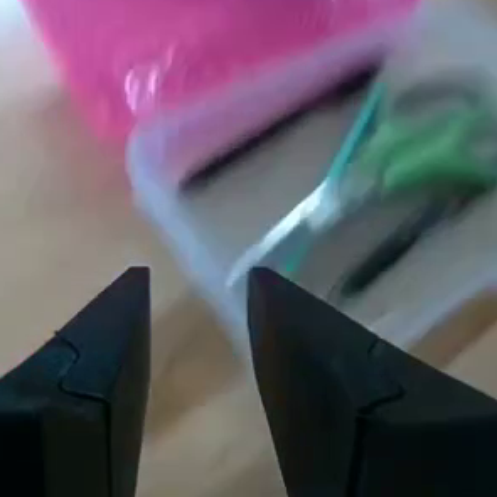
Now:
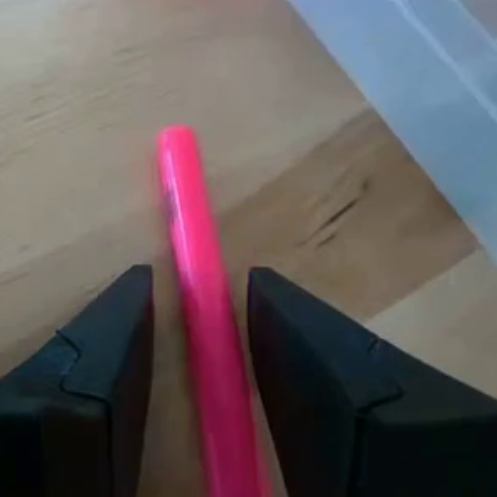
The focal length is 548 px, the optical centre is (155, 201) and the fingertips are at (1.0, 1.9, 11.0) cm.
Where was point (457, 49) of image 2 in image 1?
[223, 260]
